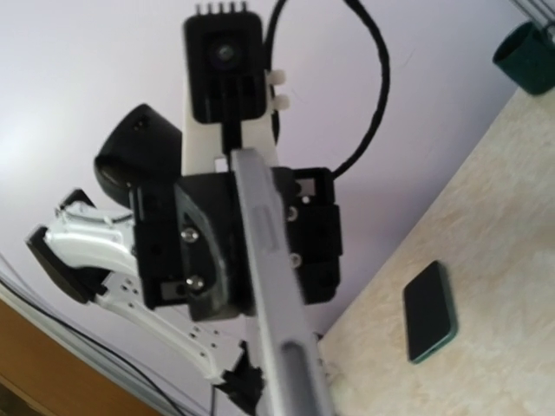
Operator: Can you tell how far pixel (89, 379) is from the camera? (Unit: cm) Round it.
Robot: 124cm
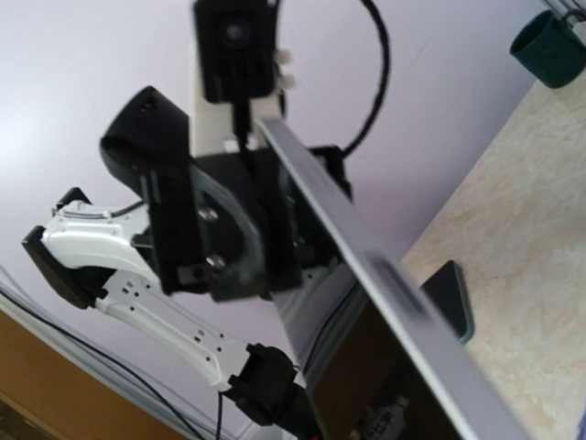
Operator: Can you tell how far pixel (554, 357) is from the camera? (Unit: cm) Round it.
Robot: 35cm
